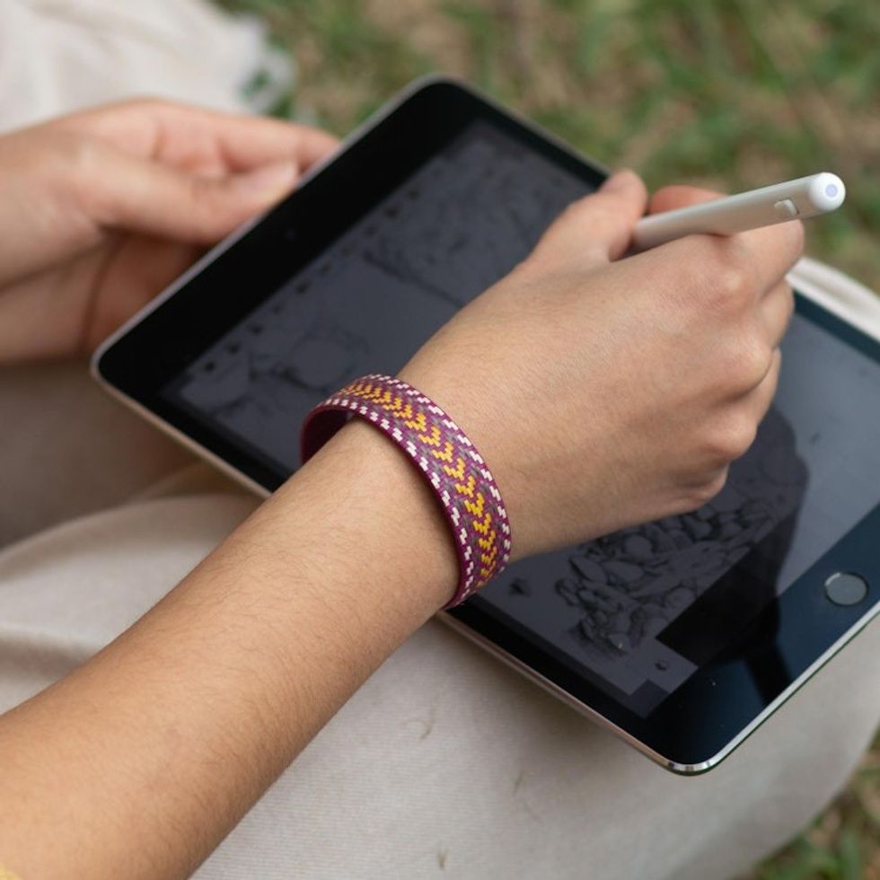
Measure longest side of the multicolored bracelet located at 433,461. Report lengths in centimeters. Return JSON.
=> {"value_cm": 6.1}
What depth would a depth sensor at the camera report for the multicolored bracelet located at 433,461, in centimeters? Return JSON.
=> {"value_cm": 49.6}
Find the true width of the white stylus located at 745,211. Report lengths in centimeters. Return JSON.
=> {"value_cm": 0.9}
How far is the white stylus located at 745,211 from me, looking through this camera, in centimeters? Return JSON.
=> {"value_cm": 49.8}
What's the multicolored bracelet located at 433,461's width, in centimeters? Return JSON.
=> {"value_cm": 1.4}
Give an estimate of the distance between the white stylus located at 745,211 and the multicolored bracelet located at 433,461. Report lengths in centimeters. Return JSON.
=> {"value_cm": 10.3}
